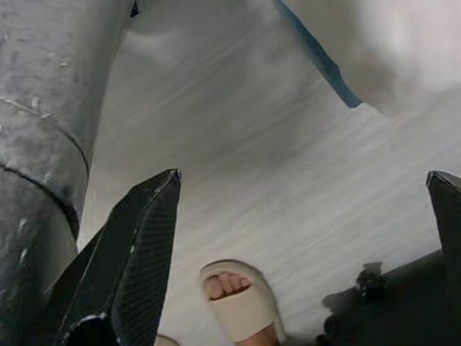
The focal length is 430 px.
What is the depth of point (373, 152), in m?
0.643
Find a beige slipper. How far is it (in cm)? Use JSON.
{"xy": [245, 312], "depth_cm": 69.0}
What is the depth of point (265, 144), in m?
0.615
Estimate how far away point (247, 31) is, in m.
0.542
